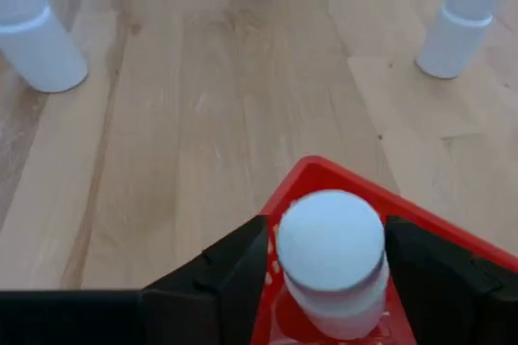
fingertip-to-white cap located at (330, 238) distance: 0.8 cm.
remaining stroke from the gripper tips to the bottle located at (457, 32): 15.7 cm.
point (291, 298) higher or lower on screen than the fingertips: Lower.
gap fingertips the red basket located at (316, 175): 3.6 cm.
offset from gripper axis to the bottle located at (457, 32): Right 11.1 cm, then up 7.5 cm.
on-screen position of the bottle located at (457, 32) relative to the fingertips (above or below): Above.
